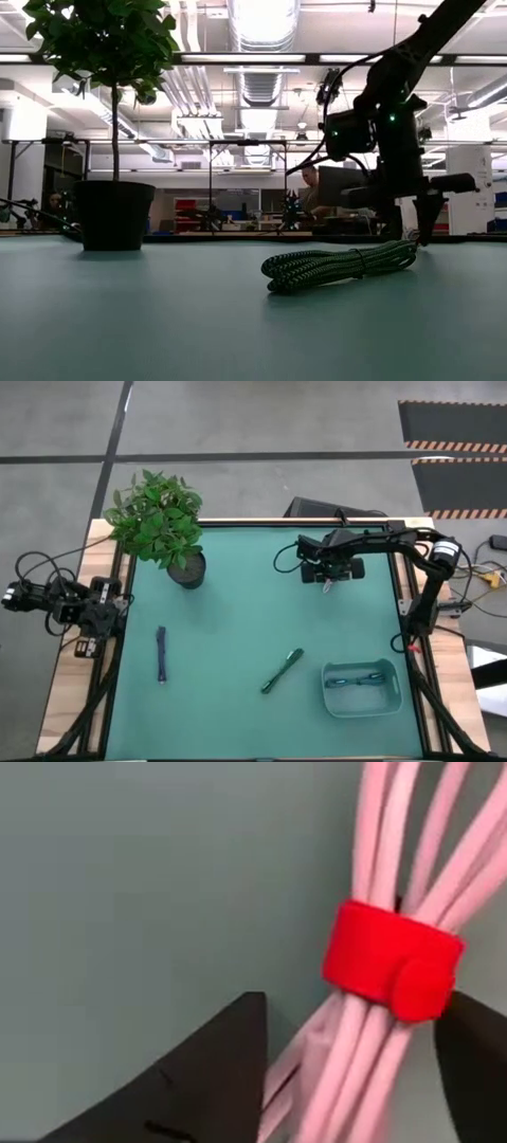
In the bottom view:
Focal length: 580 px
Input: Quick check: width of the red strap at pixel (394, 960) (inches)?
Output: 0.5 in, roughly.
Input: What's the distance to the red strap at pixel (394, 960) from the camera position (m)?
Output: It's roughly 0.083 m from the lens.
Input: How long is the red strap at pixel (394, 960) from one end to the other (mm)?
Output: It measures roughly 20 mm.
